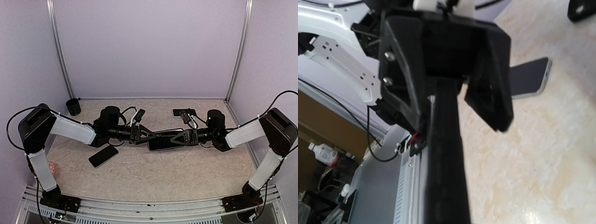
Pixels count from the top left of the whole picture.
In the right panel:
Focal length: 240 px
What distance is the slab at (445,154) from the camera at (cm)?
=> 7.4 centimetres.
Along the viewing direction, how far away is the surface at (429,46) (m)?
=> 0.178 metres.
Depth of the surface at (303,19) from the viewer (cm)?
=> 32.6 centimetres.
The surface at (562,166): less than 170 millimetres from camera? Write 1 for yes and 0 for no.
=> 0
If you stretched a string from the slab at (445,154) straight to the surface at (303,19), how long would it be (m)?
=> 0.371 metres.
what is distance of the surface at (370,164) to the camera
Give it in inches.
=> 33.5 inches.
